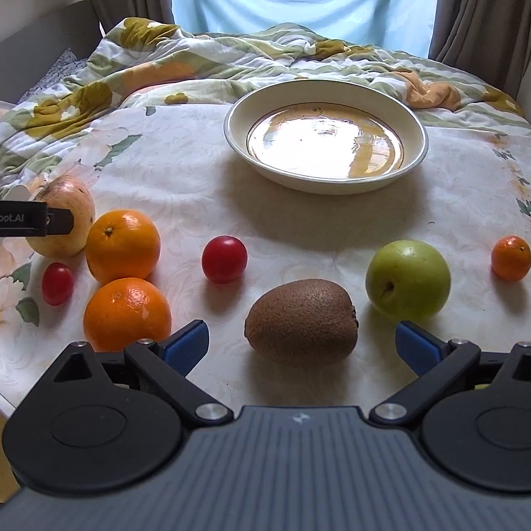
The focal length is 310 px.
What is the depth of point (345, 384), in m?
0.168
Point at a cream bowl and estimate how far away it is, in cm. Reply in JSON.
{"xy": [414, 123], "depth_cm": 28.2}
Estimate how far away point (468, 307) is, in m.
0.198
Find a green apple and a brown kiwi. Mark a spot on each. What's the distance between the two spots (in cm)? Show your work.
Green apple: pixel (408, 279), depth ≈ 16.3 cm
Brown kiwi: pixel (302, 317), depth ≈ 15.5 cm
Offset in the image plane ≈ 6.3 cm
Depth offset = 16.3 − 15.5 = 0.8 cm
Straight-line distance = √(offset in the image plane² + depth offset²) = √(6.3² + 0.8²) = 6.4 cm
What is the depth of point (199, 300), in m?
0.199
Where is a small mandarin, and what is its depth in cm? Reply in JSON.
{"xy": [511, 257], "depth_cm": 19.5}
